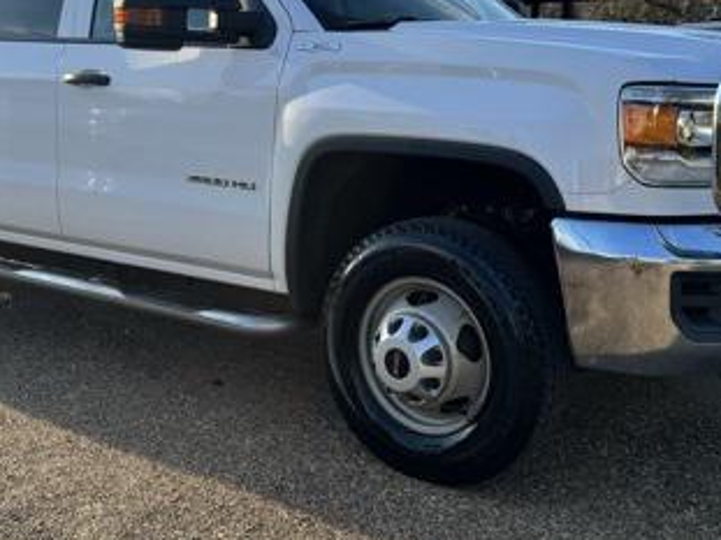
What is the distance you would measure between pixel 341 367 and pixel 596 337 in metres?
0.99

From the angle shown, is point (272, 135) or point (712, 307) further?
point (272, 135)

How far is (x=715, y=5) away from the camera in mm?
44676

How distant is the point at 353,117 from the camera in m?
3.78

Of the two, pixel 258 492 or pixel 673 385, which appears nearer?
pixel 258 492

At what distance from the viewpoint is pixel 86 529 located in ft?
11.4

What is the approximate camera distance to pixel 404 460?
3.83 m

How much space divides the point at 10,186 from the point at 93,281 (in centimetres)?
67

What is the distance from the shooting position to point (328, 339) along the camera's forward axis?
396 cm

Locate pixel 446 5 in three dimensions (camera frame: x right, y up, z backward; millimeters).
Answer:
(356, 1094, -4543)

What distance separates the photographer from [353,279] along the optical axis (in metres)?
3.84

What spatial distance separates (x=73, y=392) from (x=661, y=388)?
8.24 feet

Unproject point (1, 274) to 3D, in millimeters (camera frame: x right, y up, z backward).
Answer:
(-1649, -20, -5092)

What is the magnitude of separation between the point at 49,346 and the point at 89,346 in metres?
0.19

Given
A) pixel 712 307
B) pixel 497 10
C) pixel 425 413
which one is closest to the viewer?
pixel 712 307

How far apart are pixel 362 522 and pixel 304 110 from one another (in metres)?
1.41

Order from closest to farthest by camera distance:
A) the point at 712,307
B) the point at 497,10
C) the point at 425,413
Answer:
the point at 712,307 < the point at 425,413 < the point at 497,10

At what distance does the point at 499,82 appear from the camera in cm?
348

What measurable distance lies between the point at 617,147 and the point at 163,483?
6.15 feet

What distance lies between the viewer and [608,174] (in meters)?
3.28

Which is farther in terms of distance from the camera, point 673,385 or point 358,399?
point 673,385

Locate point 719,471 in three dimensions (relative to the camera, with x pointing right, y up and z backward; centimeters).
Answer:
(125, -70, -401)

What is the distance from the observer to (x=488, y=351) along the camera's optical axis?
11.8 ft
